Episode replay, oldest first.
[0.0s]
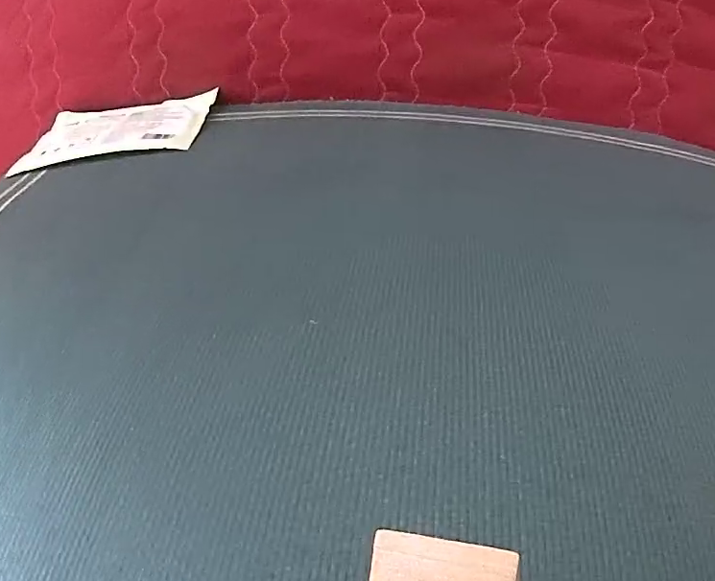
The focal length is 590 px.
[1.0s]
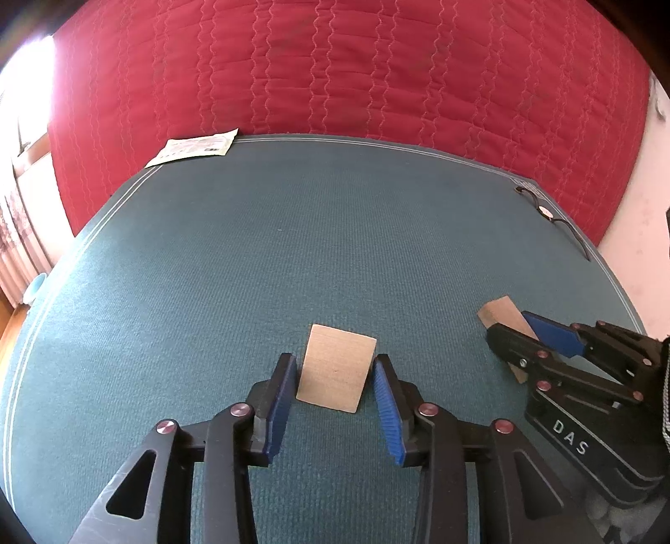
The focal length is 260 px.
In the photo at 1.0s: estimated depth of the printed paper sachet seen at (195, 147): 32 cm.
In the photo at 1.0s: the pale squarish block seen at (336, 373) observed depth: 12 cm.
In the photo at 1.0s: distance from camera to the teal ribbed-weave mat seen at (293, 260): 18 cm.
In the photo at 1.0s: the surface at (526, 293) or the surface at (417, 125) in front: The surface at (526, 293).
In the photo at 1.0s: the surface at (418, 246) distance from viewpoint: 21 cm.
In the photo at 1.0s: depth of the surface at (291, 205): 23 cm.
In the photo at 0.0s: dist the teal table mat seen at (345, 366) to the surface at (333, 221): 11 cm.
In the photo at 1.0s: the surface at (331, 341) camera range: 12 cm.
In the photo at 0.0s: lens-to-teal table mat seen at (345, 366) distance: 20 cm.
